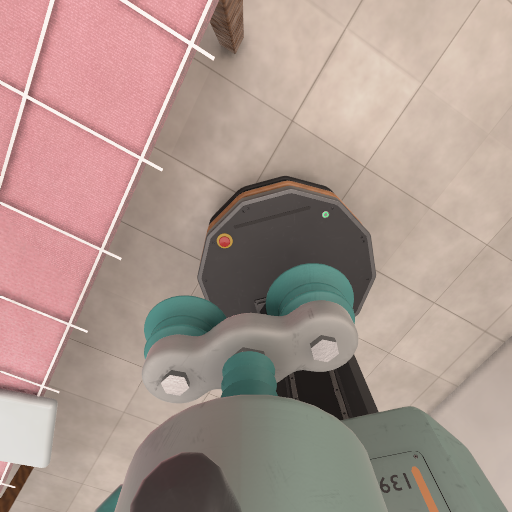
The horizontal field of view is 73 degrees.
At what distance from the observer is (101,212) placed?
491mm

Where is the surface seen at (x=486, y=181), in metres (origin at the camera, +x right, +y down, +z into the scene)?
(0.826, -0.267, 1.244)

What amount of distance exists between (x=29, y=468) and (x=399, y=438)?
6.121 ft

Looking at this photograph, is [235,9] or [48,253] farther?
[235,9]

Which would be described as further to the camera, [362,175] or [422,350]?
[422,350]

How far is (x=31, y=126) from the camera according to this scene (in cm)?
44.2

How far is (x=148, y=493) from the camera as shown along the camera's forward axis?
41mm

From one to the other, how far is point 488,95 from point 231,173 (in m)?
0.876

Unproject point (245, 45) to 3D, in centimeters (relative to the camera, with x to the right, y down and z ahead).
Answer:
(-3.2, -63.7, 104.9)

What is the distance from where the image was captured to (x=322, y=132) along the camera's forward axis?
115.9 cm

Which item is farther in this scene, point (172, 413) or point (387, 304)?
point (172, 413)

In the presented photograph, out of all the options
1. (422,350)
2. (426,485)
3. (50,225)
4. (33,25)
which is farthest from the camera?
(422,350)

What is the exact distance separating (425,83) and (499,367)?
1.233 meters

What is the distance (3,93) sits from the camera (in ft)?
1.398

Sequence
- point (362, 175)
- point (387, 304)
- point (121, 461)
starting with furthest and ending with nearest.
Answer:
1. point (121, 461)
2. point (387, 304)
3. point (362, 175)

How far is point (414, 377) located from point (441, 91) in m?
1.214

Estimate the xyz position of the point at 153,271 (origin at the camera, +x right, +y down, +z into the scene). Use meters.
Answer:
(-0.400, 0.060, 1.354)

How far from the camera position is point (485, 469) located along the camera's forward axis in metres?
1.382

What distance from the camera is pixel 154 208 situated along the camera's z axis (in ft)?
4.101

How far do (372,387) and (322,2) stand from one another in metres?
1.538

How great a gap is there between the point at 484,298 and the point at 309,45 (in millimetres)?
1205

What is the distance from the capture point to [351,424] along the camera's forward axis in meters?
0.442

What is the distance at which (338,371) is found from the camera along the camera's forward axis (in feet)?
2.552
